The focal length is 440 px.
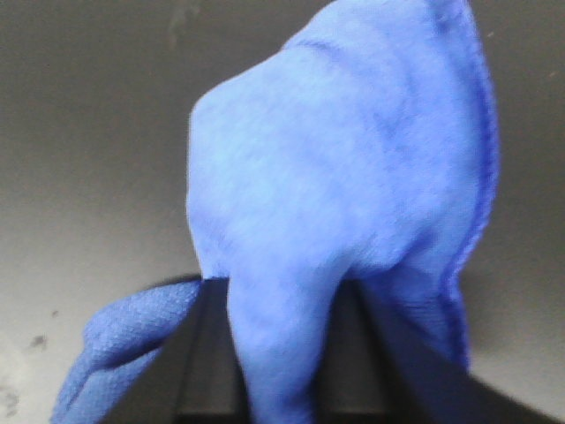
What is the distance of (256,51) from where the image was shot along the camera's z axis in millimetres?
164

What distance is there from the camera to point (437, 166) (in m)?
0.135

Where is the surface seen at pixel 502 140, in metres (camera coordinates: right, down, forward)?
(0.079, -0.020, 0.155)

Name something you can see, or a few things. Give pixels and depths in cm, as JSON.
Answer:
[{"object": "cloth", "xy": [353, 194], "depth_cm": 11.2}]

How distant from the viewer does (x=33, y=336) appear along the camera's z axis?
0.502 ft

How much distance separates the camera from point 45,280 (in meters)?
0.150

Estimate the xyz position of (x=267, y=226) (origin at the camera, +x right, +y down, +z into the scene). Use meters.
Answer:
(-0.003, 0.007, 0.102)

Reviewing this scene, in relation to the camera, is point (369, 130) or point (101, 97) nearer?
point (369, 130)

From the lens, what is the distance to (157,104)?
160mm

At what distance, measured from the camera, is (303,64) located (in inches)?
4.64

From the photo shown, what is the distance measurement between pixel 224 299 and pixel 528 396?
106mm

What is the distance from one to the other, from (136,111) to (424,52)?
10.1 cm

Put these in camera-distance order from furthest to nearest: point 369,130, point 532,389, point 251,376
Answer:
point 532,389 → point 369,130 → point 251,376

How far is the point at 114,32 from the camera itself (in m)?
0.166

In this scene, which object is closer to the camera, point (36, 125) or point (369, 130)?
point (369, 130)

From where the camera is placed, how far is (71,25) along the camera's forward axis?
16.6cm

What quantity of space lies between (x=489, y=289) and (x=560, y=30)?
0.101 metres

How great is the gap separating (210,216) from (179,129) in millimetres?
59
